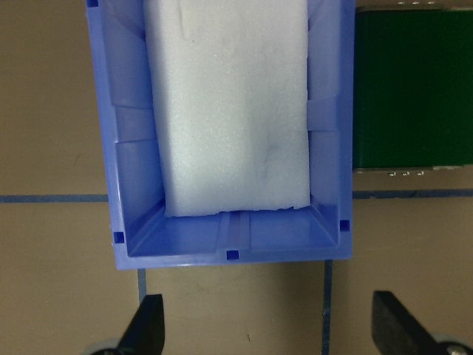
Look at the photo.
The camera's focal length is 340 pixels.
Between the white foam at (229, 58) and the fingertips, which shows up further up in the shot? the white foam at (229, 58)
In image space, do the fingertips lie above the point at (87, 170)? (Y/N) N
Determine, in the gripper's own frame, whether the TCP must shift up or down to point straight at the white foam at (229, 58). up
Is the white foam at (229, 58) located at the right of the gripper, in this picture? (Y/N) N
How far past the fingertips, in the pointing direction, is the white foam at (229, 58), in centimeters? 22.6 centimetres
